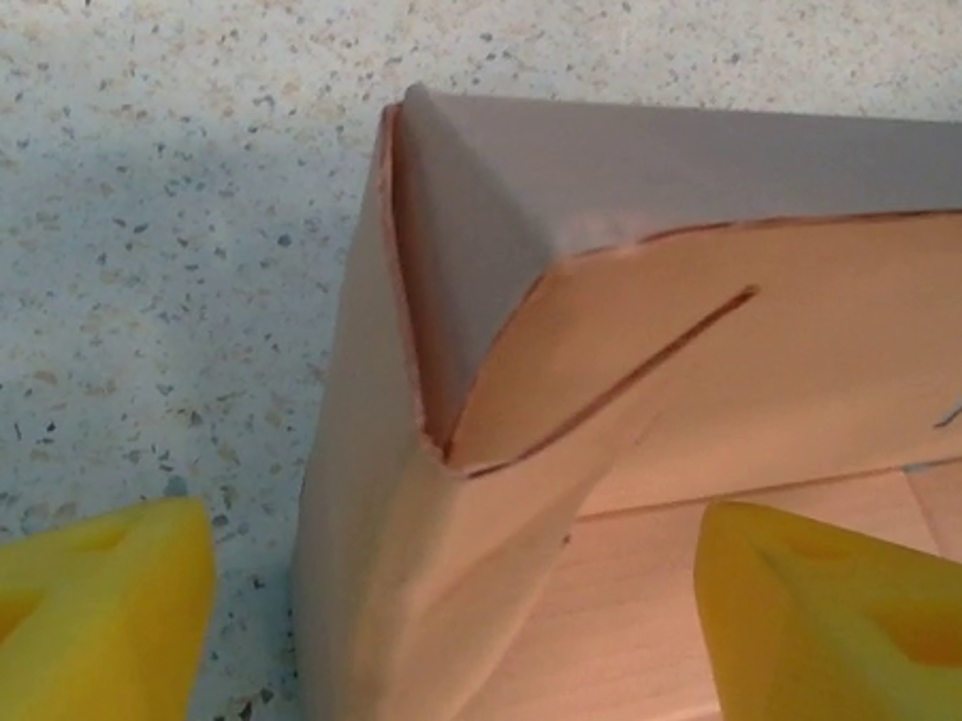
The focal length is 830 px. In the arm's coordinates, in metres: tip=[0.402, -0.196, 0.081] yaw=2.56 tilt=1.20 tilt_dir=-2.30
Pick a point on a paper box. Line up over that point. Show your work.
Paper box: pixel (619, 316)
Spot straight below the gripper: (452, 544)
Gap right in the picture ≈ -0.001 m
Gap up in the picture ≈ 0.004 m
Picture right, in the arm's axes = (cos(yaw), sin(yaw)) = (cos(2.56), sin(2.56)) = (-0.836, 0.549)
Picture up, in the arm's axes = (-sin(yaw), cos(yaw)) = (-0.549, -0.836)
Move = gap right * picture right + gap up * picture up = -0.001 * (-0.836, 0.549) + 0.004 * (-0.549, -0.836) = (-0.001, -0.004) m
Goal = tip + move = (0.402, -0.196) + (-0.001, -0.004) = (0.401, -0.200) m
Distance to move = sqrt((-0.001)^2 + (-0.004)^2) = 0.004 m
Lined up to begin with (within 0.02 m)? 0.004 < 0.02, so yes
